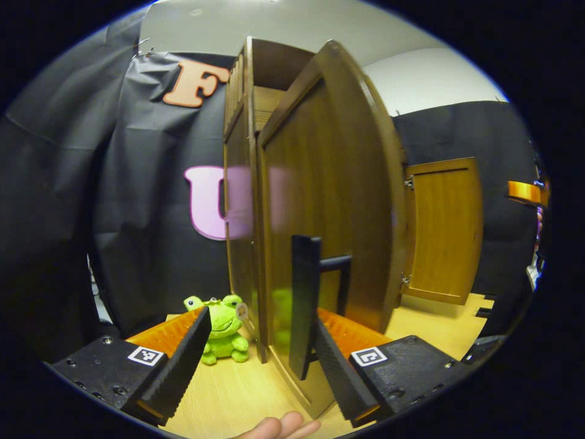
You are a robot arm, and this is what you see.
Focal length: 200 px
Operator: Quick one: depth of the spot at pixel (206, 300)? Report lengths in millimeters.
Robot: 623 mm
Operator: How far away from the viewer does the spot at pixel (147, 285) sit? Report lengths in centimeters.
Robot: 45.1 cm
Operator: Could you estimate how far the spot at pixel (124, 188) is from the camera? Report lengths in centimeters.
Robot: 37.3 cm
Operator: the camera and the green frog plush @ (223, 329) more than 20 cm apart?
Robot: yep
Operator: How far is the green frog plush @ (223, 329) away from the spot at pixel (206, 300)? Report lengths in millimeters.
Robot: 343 mm
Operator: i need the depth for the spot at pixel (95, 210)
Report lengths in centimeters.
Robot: 29.2 cm
